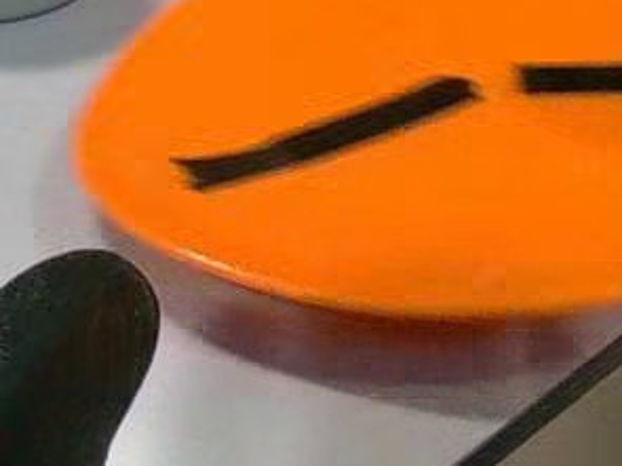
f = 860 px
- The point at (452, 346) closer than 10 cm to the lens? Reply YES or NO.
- NO
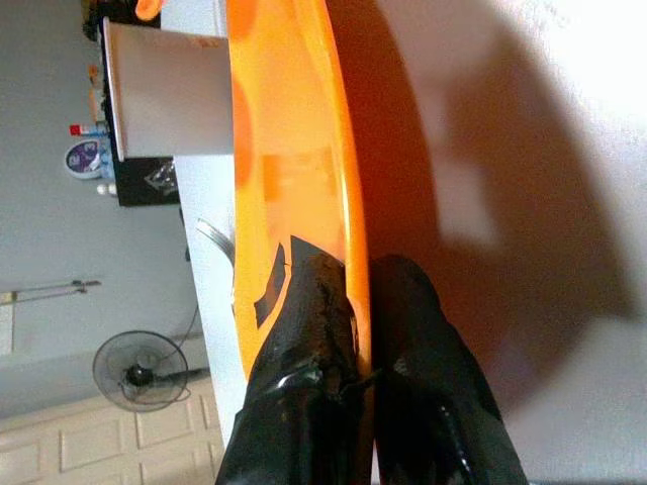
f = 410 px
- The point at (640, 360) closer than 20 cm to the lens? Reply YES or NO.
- YES
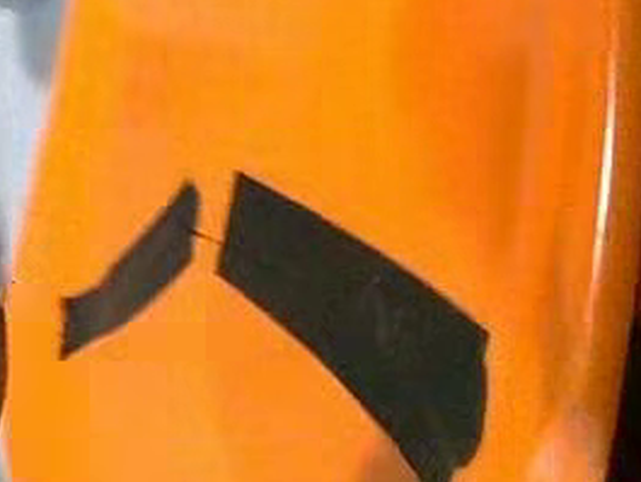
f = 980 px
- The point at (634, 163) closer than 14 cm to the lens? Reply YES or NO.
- YES
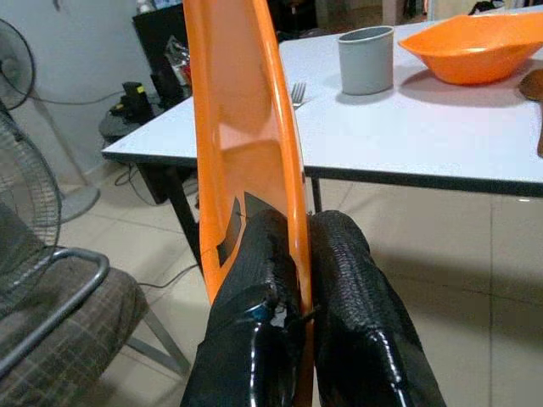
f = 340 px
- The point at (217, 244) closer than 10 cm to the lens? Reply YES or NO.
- NO
